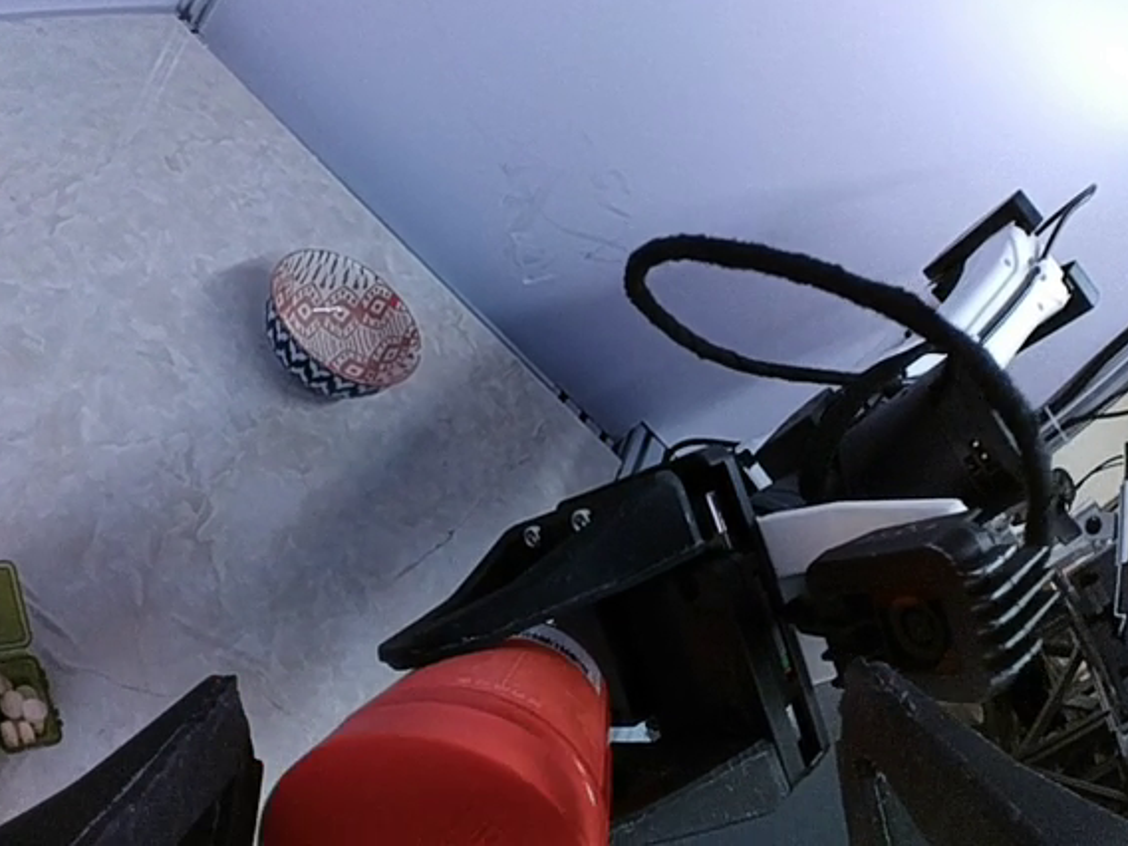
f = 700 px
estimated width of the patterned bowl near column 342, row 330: 11.5 cm.
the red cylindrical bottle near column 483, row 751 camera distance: 8.3 cm.
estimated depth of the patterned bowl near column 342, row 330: 50.8 cm.
